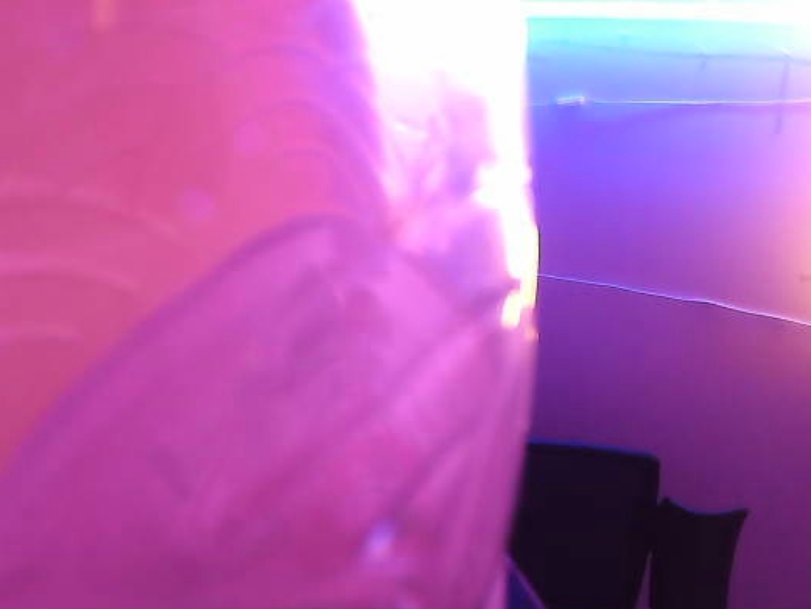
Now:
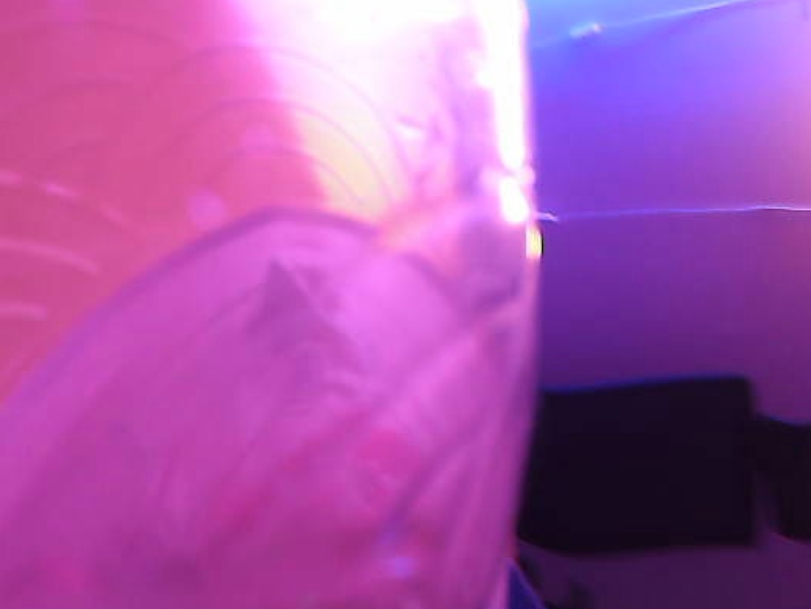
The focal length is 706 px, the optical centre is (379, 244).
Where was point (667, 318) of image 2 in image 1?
[595, 388]
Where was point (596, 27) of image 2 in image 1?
[584, 99]
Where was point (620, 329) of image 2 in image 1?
[550, 390]
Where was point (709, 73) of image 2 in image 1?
[678, 164]
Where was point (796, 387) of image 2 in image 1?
[703, 478]
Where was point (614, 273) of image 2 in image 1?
[554, 335]
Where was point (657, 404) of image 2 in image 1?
[573, 470]
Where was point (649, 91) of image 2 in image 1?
[621, 169]
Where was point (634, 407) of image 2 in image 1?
[550, 468]
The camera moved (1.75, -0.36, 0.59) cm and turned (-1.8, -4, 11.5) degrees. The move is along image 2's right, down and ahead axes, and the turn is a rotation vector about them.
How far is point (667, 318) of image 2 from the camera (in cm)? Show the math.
Match in image 1: (595, 388)
Lens distortion: small
Without the rotation = (595, 388) rotated by (1.8, 4, -11.5) degrees = (672, 317)
Disparity in x = 672 - 667 = 5 px, too small to triangulate
Depth by eye ≈ 169.3 cm
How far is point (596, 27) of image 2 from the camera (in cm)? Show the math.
Match in image 1: (584, 99)
Lens distortion: small
Without the rotation = (584, 99) rotated by (1.8, 4, -11.5) degrees = (604, 28)
Disparity in x = 604 - 596 = 8 px, too small to triangulate
Depth by eye ≈ 161.0 cm
